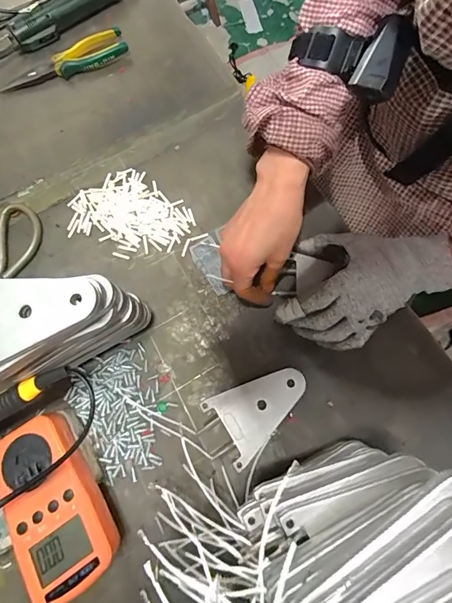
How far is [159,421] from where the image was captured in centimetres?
41.3

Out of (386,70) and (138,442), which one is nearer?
(386,70)

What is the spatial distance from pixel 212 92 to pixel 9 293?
387 mm

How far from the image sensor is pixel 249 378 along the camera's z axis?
419 millimetres

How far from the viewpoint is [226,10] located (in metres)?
1.31

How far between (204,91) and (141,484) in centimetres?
47.7

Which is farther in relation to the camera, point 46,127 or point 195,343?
point 46,127

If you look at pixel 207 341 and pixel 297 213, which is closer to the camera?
pixel 297 213

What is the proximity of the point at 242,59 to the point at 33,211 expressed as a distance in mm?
1236

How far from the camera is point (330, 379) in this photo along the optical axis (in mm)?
422

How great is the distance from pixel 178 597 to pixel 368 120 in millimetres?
530

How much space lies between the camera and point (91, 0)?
0.47 metres

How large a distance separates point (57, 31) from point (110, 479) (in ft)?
1.95

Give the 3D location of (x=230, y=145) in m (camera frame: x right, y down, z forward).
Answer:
(0.006, -0.208, 0.459)

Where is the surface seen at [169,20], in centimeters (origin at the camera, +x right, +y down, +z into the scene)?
(-9.2, -46.0, 51.9)

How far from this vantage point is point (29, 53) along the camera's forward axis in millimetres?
486

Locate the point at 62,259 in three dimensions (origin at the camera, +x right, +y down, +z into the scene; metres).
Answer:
(-0.198, -0.055, 0.439)

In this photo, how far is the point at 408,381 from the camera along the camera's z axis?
0.42 meters

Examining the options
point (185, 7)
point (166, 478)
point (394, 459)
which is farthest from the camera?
point (185, 7)

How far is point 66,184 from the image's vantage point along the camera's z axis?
459 mm

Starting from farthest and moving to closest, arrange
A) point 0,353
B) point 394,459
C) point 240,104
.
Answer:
point 240,104
point 394,459
point 0,353

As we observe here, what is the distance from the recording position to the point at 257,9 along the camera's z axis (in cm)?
133.5

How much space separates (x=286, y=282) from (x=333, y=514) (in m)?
0.22
